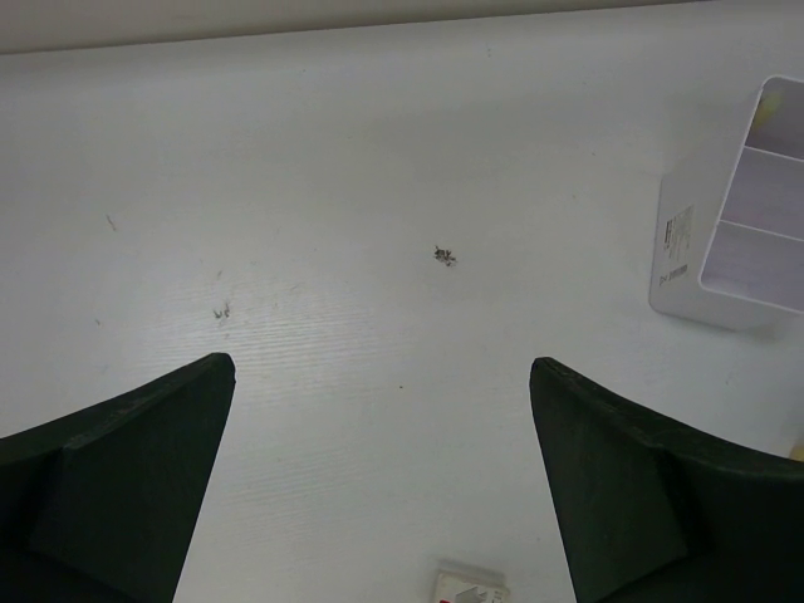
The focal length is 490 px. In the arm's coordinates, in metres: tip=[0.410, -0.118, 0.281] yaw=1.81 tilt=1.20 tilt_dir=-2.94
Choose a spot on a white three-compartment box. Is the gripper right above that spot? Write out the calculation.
White three-compartment box: at (730, 226)
Spot straight below the gripper: (363, 429)
Offset right in the picture ≈ 0.271 m
Offset up in the picture ≈ 0.143 m
Picture right, in the arm's axes = (cos(yaw), sin(yaw)) = (cos(1.81), sin(1.81)) = (-0.237, 0.972)
Picture up, in the arm's axes = (-sin(yaw), cos(yaw)) = (-0.972, -0.237)
Move = offset right × picture right + offset up × picture up = 0.271 × (-0.237, 0.972) + 0.143 × (-0.972, -0.237) = (-0.203, 0.230) m
Target = tip + move = (0.410, -0.118) + (-0.203, 0.230) = (0.207, 0.112) m
Distance to move = √((-0.203)² + 0.230²) = 0.307 m
Lined up (within 0.02 m)? 0.307 ≥ 0.02, so no
